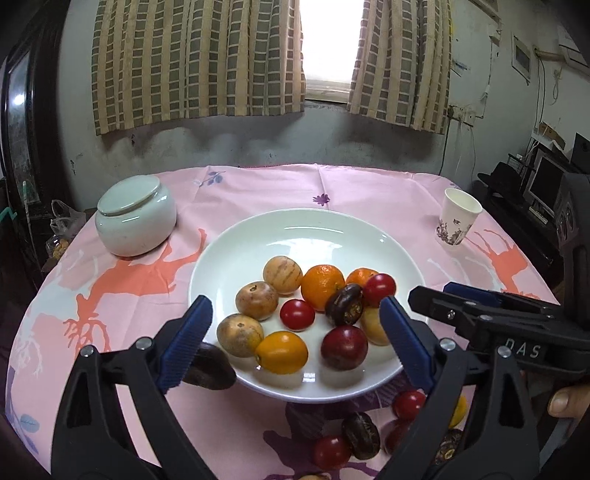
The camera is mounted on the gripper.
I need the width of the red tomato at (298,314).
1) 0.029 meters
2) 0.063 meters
1) 0.029 meters
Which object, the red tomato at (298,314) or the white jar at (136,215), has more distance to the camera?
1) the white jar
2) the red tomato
1) the white jar
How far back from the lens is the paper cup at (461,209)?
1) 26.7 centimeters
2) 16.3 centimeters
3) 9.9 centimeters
1) 26.7 centimeters
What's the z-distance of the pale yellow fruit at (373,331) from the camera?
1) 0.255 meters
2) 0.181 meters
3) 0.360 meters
2) 0.181 meters
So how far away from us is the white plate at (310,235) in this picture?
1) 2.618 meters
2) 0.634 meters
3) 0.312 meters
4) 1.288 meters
3) 0.312 meters
